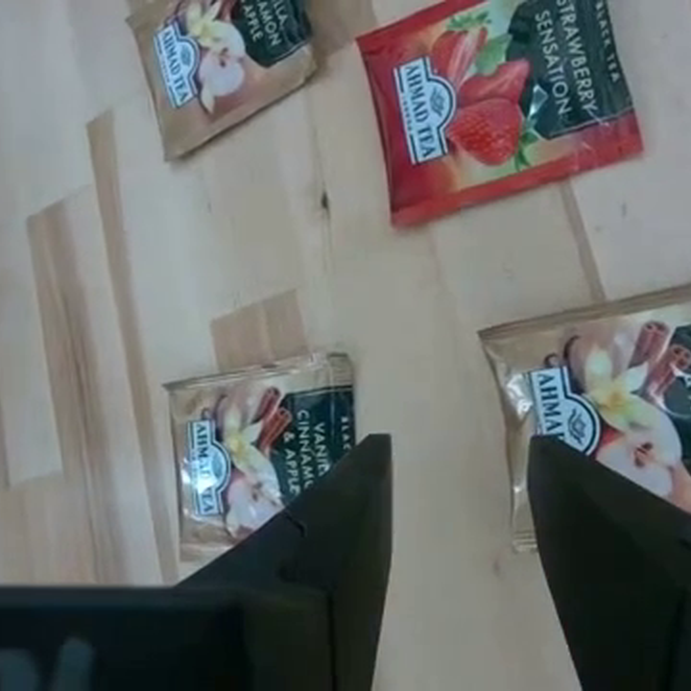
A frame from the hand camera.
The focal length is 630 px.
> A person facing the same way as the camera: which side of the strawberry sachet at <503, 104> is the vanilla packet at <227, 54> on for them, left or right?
left
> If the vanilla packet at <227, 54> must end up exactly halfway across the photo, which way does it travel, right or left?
right
